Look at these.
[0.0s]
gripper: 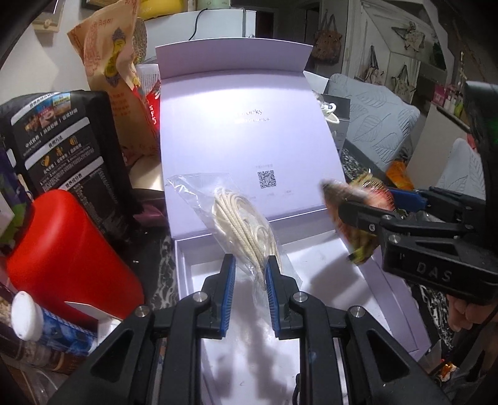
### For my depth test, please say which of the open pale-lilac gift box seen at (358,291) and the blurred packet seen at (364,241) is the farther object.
the open pale-lilac gift box

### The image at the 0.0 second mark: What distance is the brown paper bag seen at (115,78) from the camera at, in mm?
119 mm

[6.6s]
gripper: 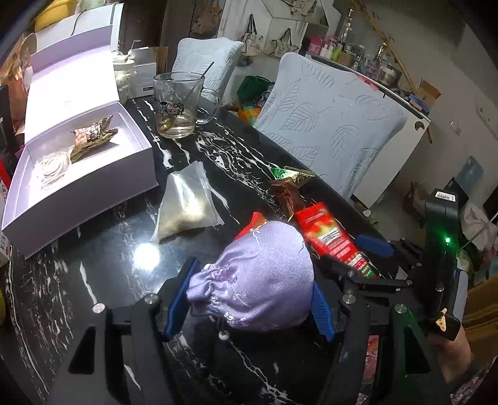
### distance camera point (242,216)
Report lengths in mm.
223 mm

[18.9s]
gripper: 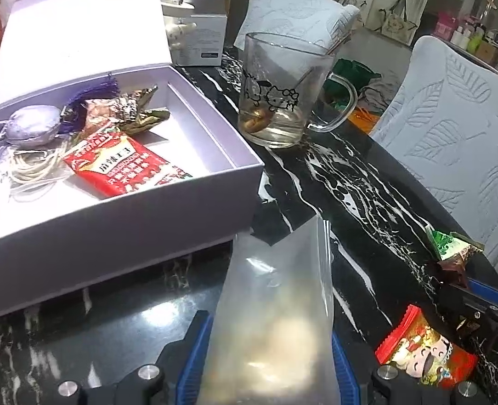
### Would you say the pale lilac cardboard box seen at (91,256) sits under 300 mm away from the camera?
yes

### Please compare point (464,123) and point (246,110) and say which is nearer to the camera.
point (246,110)

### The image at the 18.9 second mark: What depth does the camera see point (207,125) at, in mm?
230 mm

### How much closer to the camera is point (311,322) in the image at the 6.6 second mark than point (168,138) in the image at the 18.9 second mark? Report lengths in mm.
119 mm

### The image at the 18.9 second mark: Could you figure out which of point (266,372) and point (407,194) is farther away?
point (407,194)

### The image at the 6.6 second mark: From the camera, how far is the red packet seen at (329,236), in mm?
215 mm

